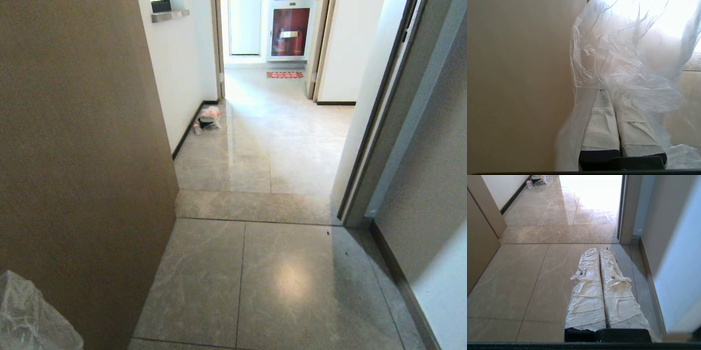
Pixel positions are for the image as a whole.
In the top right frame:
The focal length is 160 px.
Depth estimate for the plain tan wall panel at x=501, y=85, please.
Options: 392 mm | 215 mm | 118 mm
215 mm

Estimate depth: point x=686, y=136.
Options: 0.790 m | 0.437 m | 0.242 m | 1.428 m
0.790 m

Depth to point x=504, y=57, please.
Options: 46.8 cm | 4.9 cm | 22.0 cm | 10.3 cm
22.0 cm

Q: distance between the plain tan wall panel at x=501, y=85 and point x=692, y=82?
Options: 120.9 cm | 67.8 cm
120.9 cm

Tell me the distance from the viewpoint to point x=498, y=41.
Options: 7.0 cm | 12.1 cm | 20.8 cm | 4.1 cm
20.8 cm

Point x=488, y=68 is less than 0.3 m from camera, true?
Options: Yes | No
Yes

